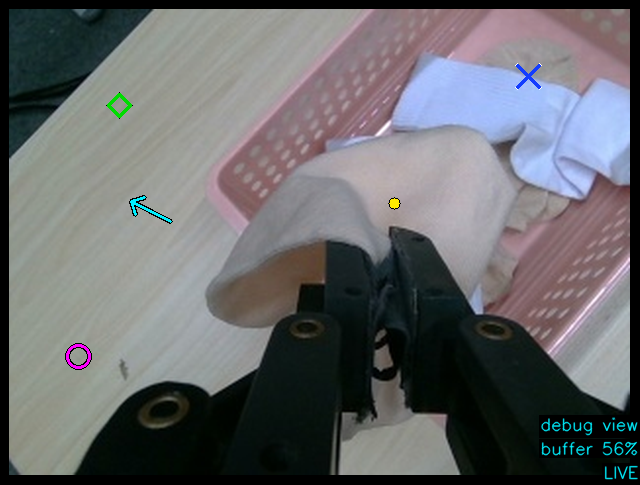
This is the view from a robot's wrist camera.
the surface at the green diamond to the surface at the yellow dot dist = 13.1in.
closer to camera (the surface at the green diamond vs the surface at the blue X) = The surface at the blue X.
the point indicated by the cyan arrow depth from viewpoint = 14.3in.
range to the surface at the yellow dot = 5.7in.
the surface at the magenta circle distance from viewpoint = 13.6in.
